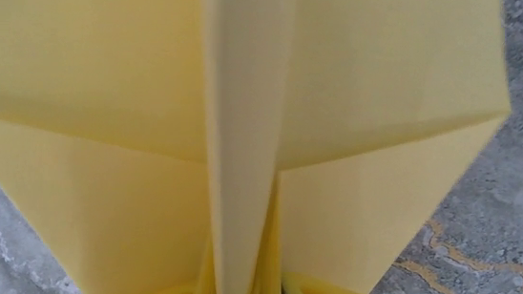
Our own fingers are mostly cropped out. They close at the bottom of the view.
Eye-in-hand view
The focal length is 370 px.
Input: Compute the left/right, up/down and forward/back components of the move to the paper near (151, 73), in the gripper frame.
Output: 1.9 cm to the left, 5.4 cm up and 0.5 cm forward
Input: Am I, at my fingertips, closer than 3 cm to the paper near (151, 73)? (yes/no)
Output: no
